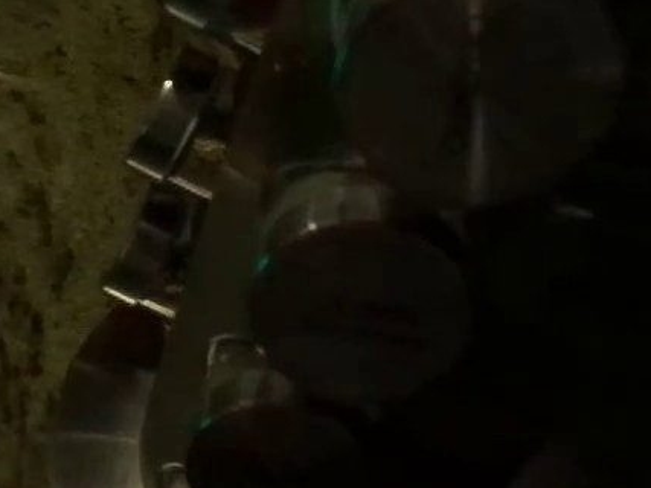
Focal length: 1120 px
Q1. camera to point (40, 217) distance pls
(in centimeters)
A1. approximately 47.4 centimeters

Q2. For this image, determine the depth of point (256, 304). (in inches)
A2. approximately 8.8 inches

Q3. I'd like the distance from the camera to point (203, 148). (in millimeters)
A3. approximately 338 millimeters

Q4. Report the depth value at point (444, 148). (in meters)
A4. approximately 0.192 meters

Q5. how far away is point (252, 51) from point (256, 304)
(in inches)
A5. approximately 4.4 inches

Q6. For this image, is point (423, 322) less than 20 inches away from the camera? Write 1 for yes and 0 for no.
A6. 1

